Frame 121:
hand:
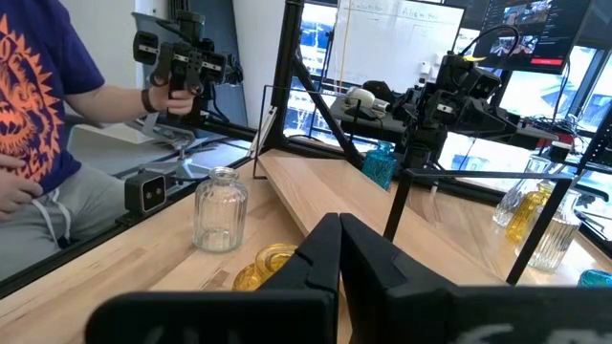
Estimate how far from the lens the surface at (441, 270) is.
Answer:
35.5cm
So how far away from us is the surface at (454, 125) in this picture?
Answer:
54.1cm
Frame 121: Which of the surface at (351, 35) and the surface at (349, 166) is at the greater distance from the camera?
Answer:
the surface at (351, 35)
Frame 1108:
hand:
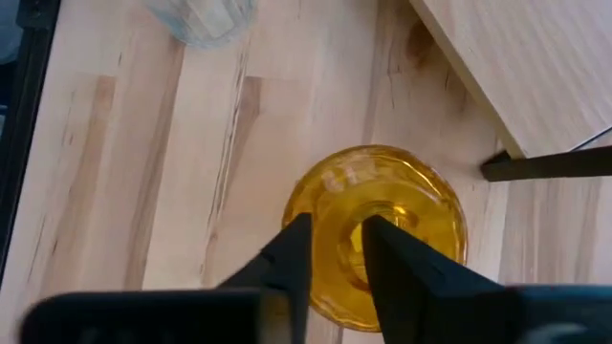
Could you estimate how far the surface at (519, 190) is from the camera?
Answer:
19.1cm
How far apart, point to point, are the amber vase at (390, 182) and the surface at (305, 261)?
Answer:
4.8cm
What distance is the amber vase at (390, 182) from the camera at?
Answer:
10.5cm
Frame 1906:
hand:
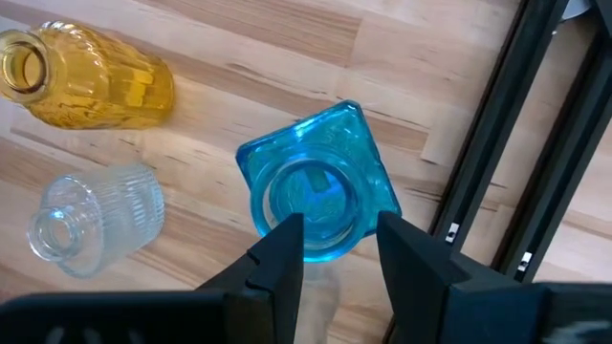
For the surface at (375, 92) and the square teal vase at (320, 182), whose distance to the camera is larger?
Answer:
the surface at (375, 92)
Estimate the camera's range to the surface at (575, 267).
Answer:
23.7cm
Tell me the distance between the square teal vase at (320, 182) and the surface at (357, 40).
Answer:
15.0cm
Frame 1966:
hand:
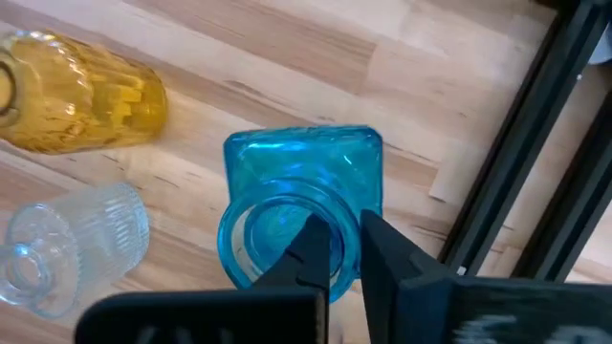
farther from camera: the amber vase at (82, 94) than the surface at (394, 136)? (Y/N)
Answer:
N
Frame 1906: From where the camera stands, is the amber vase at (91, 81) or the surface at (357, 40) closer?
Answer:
the amber vase at (91, 81)
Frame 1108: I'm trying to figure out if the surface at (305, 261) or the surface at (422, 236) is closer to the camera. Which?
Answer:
the surface at (305, 261)
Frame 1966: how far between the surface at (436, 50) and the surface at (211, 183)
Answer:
18.5cm
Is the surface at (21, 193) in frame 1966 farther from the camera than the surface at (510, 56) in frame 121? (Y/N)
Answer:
N
